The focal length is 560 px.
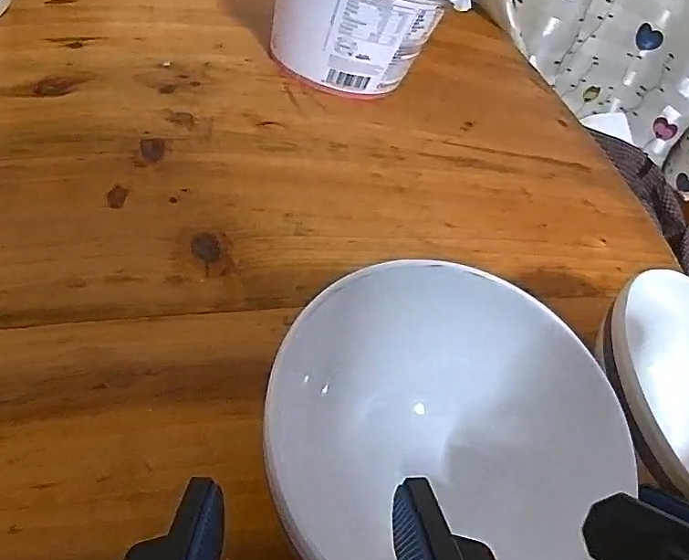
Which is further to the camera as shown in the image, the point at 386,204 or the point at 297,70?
the point at 297,70

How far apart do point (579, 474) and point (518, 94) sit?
34.3 centimetres

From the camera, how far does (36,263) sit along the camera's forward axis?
19.4 cm

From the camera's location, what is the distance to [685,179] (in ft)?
2.705

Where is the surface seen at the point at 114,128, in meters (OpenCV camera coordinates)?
(-0.110, -0.077, 0.252)

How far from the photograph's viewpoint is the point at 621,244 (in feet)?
1.097

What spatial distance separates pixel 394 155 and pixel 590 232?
133 mm

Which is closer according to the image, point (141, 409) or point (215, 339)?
point (141, 409)

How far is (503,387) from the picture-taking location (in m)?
0.172

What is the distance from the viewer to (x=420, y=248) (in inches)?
10.36

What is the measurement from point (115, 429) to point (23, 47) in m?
0.250

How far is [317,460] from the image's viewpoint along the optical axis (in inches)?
5.27

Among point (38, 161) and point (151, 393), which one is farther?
point (38, 161)

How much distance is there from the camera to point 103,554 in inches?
5.54

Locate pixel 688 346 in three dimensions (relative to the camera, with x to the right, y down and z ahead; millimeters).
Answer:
(161, 26, 225)

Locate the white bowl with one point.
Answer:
[444,416]

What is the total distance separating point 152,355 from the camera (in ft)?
0.614

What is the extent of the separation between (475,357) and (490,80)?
0.313m
